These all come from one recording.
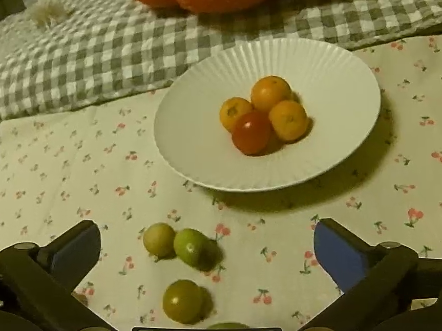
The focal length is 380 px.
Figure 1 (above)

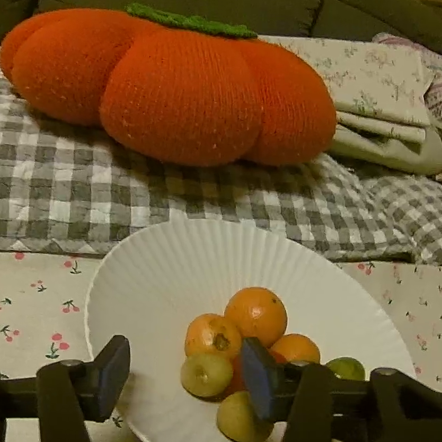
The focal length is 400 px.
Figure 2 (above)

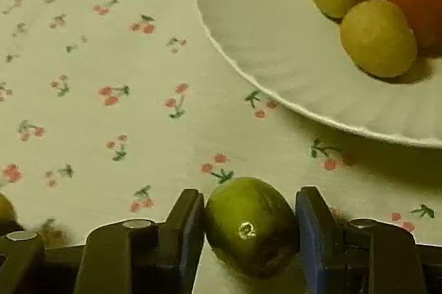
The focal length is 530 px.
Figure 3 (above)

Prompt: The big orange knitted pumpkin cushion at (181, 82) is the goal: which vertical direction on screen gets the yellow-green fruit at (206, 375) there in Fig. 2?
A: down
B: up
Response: B: up

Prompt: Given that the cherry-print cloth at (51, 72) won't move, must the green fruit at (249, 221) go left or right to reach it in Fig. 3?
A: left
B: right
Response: A: left

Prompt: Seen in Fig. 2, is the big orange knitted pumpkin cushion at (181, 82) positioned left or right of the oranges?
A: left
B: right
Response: A: left

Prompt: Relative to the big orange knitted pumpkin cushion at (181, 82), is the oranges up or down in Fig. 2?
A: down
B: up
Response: A: down

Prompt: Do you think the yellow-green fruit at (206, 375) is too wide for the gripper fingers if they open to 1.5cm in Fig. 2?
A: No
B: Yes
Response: B: Yes

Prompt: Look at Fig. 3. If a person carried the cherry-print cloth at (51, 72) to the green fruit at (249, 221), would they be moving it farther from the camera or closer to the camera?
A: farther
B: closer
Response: B: closer

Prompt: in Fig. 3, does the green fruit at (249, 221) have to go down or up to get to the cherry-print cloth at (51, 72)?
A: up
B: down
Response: A: up

